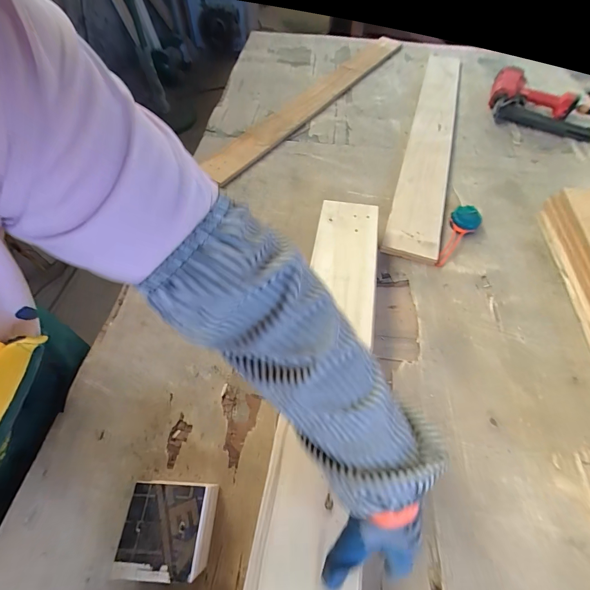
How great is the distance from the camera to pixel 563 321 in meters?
0.553

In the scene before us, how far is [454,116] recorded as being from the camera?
0.827 m

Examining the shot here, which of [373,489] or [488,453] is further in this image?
[488,453]

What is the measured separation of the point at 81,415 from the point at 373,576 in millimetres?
487

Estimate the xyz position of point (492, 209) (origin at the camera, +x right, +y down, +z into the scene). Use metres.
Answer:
(0.480, -0.207, 0.715)

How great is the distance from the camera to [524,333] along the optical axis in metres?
0.546

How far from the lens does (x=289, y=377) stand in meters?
0.235

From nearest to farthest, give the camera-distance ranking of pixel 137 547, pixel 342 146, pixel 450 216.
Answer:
pixel 137 547, pixel 450 216, pixel 342 146

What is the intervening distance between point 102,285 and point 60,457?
102.4 centimetres

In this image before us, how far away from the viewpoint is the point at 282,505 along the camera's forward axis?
35.7cm

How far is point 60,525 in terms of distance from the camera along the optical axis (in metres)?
0.413

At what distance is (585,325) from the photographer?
0.541m

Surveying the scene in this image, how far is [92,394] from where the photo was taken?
0.499m

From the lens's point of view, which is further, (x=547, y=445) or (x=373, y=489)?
(x=547, y=445)

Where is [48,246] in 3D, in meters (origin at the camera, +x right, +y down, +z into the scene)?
(-0.141, -0.028, 0.168)

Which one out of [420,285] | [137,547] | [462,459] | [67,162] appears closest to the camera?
[67,162]

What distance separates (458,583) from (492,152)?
88.8cm

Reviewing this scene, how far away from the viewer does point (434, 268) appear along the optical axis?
2.020 ft

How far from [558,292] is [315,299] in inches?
24.57

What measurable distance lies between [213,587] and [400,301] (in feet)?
1.701

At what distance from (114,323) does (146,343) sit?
8.3 cm

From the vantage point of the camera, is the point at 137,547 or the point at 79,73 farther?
the point at 137,547

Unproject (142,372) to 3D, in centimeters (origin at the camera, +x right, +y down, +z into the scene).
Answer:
(-26.9, 13.6, 51.8)
